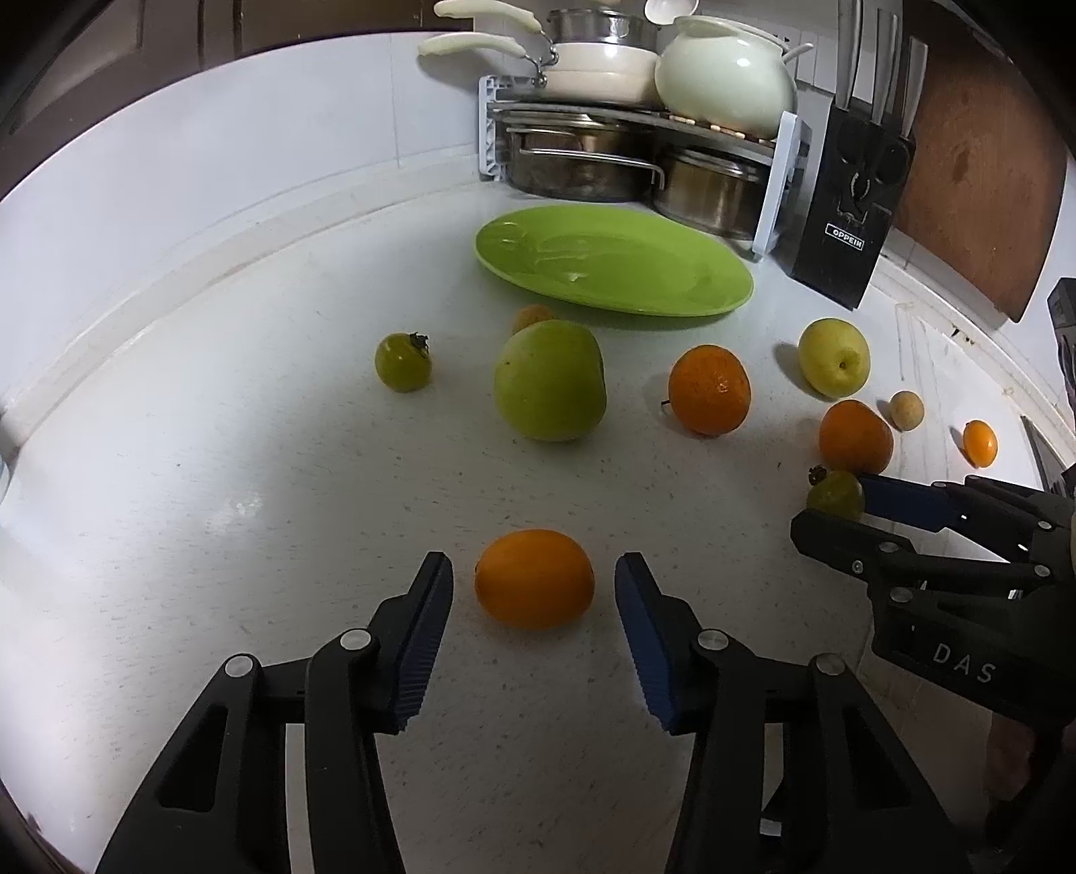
Question: If crop_x is updated from the green apple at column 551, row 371's center x to the bigger orange at column 853, row 435's center x, does the crop move toward the right or left?
Answer: right

Question: Towing the small orange at column 707, row 380 and the knife block at column 842, row 198 away from the lens together, is the knife block at column 842, row 198 the trailing one?
Answer: no

Question: With x increasing toward the image's left edge, which of the knife block at column 842, row 198 or the green apple has the larger x?
Answer: the green apple

Question: Which side should I shove the knife block at column 842, row 198 from, left or right, so it slides out of the frame across the closer side edge?
Answer: left

Question: A rangefinder aimed at the small orange at column 707, row 380 accidentally measured the knife block at column 842, row 198 instead. Is the resulting reading for the small orange at column 707, row 380 too high or too low?
Answer: too high

Question: If the items were numbered upward starting from the bottom of the picture, which of the green apple or the knife block at column 842, row 198 gets the larger number?
Answer: the knife block

